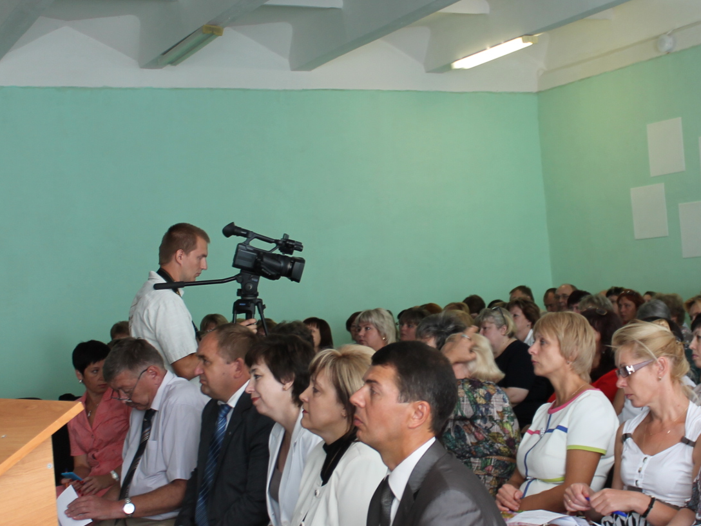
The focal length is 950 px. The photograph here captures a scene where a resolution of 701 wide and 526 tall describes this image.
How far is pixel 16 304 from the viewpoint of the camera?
771cm

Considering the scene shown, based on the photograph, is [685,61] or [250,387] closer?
[250,387]

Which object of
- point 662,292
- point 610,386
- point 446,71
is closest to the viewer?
point 610,386

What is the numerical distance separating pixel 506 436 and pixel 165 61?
17.2 ft

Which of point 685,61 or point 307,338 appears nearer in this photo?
point 307,338

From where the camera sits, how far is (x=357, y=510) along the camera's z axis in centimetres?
244

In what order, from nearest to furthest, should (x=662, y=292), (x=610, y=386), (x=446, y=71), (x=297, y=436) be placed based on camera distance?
(x=297, y=436)
(x=610, y=386)
(x=662, y=292)
(x=446, y=71)

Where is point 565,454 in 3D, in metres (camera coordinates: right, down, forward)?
(0.76, 0.67, 3.29)

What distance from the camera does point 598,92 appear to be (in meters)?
9.23

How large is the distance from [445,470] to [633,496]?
108 centimetres

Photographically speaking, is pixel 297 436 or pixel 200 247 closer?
pixel 297 436

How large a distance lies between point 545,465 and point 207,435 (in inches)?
48.4

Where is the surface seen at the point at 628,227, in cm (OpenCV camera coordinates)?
(267, -34, 895)

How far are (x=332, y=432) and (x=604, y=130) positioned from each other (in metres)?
7.16

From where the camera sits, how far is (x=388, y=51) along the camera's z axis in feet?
30.5

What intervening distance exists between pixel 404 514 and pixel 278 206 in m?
6.82

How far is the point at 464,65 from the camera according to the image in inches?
355

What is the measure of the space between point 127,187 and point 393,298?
268cm

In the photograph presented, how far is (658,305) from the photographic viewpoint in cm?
565

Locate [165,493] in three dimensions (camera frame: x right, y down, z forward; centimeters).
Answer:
(-70, 87, 361)

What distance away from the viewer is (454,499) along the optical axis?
6.29ft

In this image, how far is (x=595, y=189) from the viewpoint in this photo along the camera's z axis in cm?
936

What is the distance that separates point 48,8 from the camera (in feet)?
22.8
